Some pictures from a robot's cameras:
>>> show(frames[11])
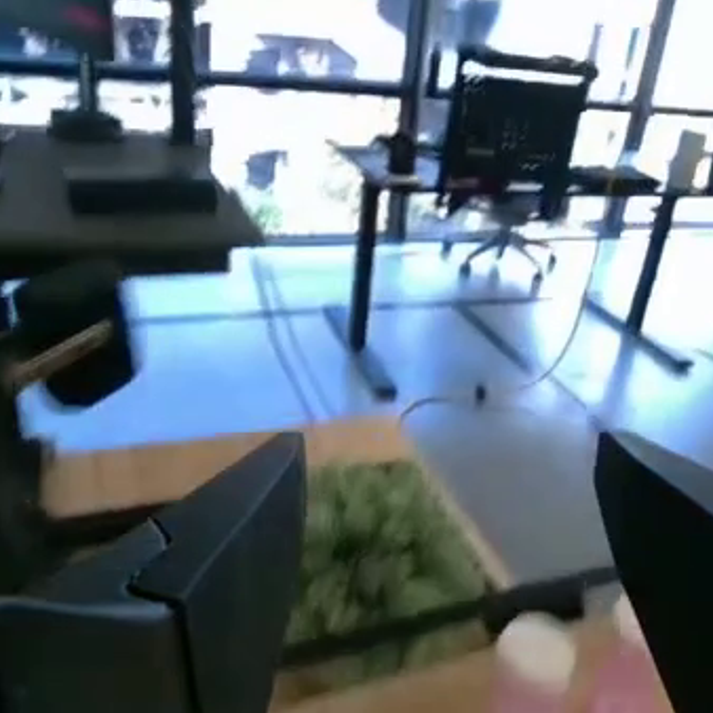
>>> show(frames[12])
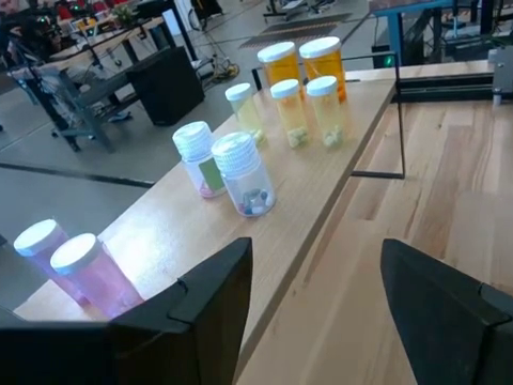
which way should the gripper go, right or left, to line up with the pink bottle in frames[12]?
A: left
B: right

A

